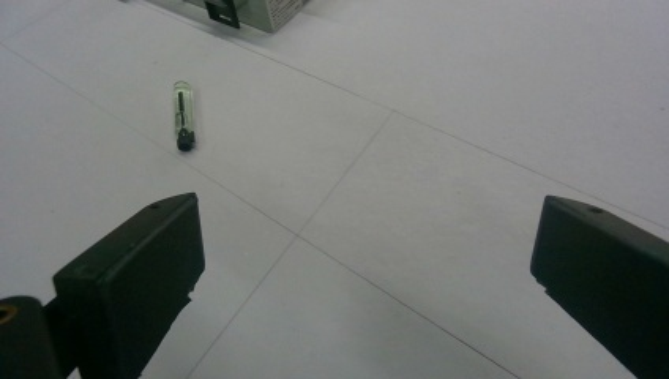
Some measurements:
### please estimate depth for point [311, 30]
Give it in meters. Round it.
0.25m

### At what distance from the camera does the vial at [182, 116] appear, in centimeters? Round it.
21cm

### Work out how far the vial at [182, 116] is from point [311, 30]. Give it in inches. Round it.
4in

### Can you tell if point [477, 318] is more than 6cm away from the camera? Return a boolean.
True

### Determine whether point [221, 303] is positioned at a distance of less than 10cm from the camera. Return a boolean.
False

